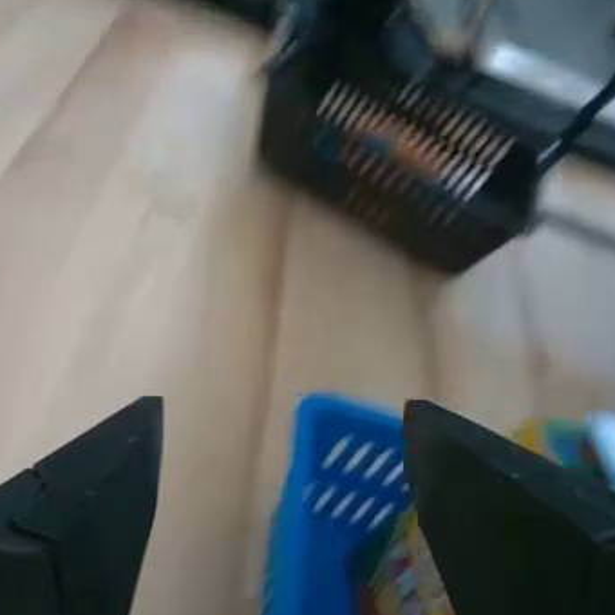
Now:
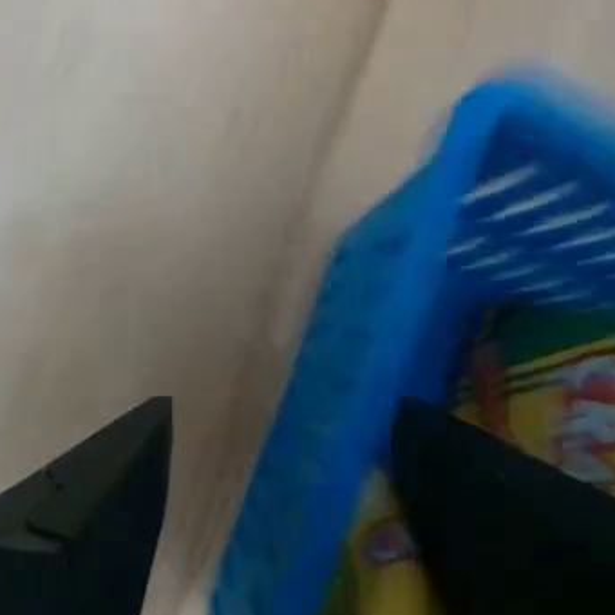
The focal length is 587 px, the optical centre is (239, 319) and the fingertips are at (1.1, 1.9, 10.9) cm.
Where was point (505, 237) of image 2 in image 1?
[348, 485]
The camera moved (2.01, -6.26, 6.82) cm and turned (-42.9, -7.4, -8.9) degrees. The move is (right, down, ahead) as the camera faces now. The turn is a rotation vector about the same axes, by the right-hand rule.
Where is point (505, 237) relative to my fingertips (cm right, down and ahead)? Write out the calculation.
Same point in image 1: (348, 485)
Lens distortion: small
Corrected for the turn = (348, 485) rotated by (42.9, 7.4, 8.9) degrees = (451, 43)
Disparity in y = 43 − 237 = -194 px
Pixels from centre = 43 − 319 = -276 px
Depth = (focal length × move down − pixels from centre × move ahead) ÷ disparity = (587 × (-6.26) − (-276) × 6.82) ÷ (-194) = (-3674.62 − (-1882.32)) ÷ (-194) = -1792.3 ÷ (-194) = 9.2 cm
Right of the camera = (x − centre x) × depth ÷ focal length = (505 − 239) × 9.2 ÷ 587 = 4.2 cm
Down from the camera = (y − centre y) × depth ÷ focal length = (237 − 319) × 9.2 ÷ 587 = -1.3 cm
Offset = (right, down, depth) − fingertips = (4.2, -1.3, 9.2) − (1.1, 1.9, 10.9) = (3.1, -3.2, -1.7) cm
If I closed now, would that point be between the fingertips? no
